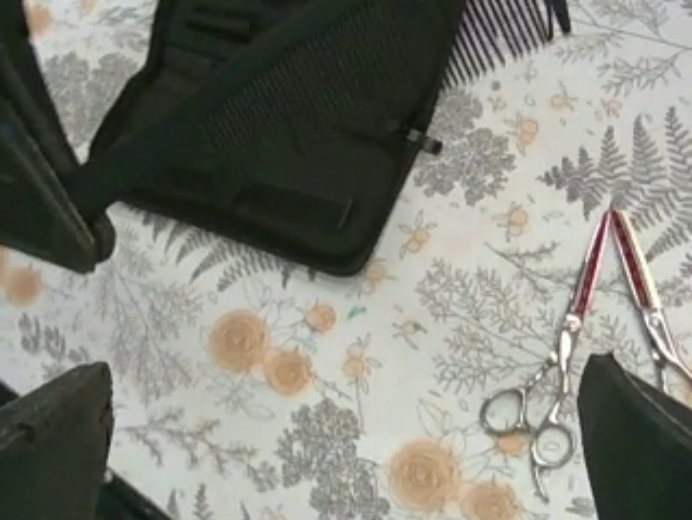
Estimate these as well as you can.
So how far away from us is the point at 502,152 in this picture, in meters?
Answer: 0.532 m, roughly.
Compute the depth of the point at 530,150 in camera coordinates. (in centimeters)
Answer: 52.7 cm, roughly.
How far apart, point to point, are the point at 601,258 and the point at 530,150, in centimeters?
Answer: The distance is about 8.2 cm.
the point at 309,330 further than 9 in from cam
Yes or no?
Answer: Yes
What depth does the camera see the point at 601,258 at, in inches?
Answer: Approximately 19.5 in.
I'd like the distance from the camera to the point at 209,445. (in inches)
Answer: Maybe 21.0 in.
